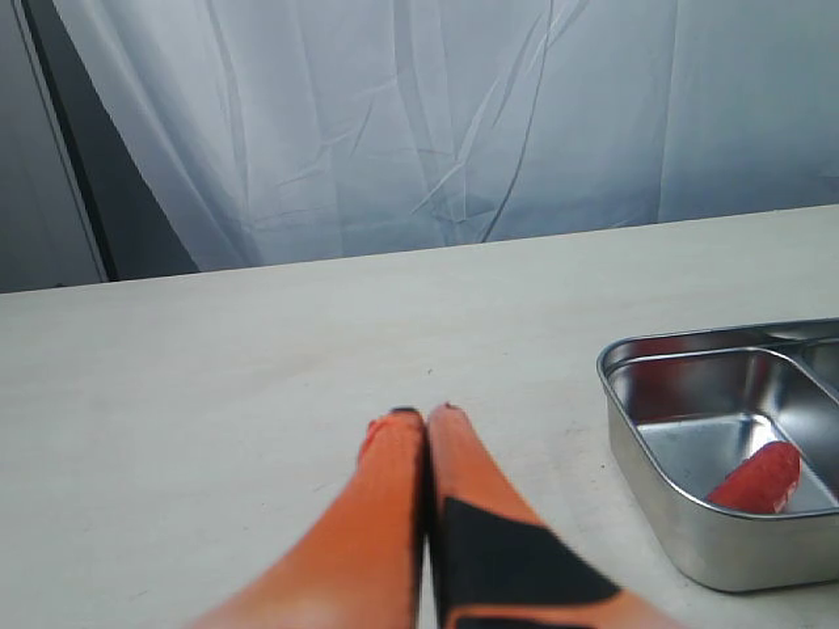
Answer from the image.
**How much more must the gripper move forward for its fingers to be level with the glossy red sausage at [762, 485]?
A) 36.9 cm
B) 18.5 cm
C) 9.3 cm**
B)

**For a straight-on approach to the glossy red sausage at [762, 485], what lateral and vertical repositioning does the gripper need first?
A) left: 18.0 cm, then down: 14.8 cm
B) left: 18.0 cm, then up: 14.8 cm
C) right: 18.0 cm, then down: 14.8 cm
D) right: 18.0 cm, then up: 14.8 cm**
C)

